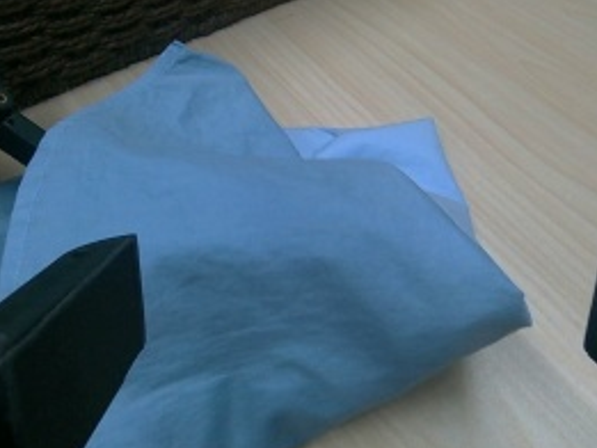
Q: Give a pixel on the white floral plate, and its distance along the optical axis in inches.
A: White floral plate not found
Q: Estimate how far from the lens pixel (280, 307) is. Report lengths in inches. Digits only.
A: 6.1
Q: What is the distance between the camera and pixel (595, 101)? Report lengths in inches. Digits only.
A: 10.7
Q: At which pixel can you see a folded blue cloth, and how far away, in inches?
A: (266, 277), 6.0 inches
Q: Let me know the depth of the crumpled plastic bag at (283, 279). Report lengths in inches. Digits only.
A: No crumpled plastic bag visible
